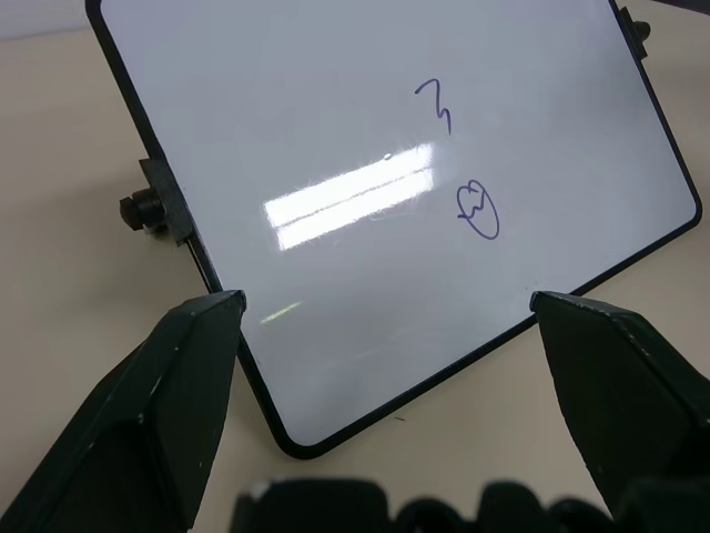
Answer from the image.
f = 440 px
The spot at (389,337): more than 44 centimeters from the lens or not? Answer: No
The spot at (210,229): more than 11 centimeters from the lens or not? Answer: Yes
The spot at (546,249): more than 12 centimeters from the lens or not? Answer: Yes
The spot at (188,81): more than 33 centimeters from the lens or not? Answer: No
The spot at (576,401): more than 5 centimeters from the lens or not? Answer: Yes
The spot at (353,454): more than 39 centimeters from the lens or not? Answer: No
